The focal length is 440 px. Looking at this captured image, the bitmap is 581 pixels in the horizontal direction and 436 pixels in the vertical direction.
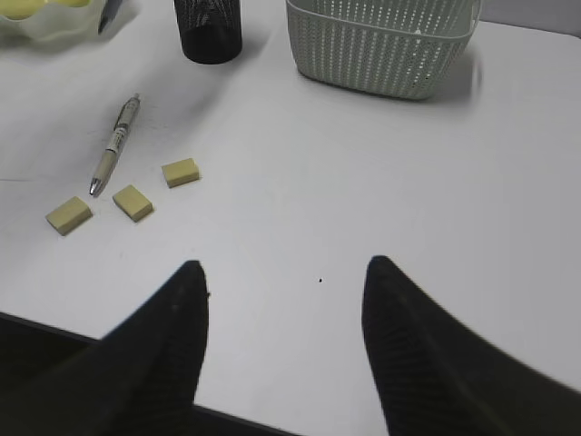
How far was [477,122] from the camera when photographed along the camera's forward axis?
1.599 ft

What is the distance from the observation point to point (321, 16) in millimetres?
453

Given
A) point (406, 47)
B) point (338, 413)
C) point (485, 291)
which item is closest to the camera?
point (338, 413)

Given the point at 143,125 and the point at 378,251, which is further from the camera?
the point at 143,125

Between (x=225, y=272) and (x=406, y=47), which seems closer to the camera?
(x=225, y=272)

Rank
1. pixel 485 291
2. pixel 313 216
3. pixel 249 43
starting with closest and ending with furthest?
pixel 485 291
pixel 313 216
pixel 249 43

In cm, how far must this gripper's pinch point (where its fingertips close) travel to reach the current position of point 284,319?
23.1

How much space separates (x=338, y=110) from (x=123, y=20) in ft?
1.046

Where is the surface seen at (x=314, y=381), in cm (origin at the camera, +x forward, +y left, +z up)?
(31.5, -1.6, -12.7)

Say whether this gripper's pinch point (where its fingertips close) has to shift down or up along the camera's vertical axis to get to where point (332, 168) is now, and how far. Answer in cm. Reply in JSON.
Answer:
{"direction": "up", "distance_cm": 5.8}

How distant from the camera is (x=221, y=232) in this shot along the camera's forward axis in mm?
390

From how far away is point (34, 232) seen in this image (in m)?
0.386

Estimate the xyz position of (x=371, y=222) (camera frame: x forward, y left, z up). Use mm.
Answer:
(401, -71, -19)

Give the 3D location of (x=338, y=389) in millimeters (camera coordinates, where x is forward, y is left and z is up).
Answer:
(313, -32, -131)

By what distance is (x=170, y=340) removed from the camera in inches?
3.38

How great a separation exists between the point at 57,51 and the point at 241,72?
0.226 meters

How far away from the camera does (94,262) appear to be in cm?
37.0

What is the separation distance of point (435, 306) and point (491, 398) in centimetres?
3.1

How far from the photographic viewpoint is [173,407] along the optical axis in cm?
8.9

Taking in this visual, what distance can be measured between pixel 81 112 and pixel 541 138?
48.9 cm

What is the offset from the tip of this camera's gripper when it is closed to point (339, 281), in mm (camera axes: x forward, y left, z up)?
(242, -40, -40)

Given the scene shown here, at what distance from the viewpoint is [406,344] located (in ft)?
0.288

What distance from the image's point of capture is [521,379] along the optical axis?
68 millimetres

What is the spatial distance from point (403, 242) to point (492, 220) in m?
0.088

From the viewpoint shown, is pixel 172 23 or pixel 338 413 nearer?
pixel 338 413

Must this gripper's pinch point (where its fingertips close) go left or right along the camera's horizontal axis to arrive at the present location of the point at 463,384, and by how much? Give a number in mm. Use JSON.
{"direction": "right", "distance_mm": 27}

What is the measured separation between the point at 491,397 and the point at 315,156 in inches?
15.49
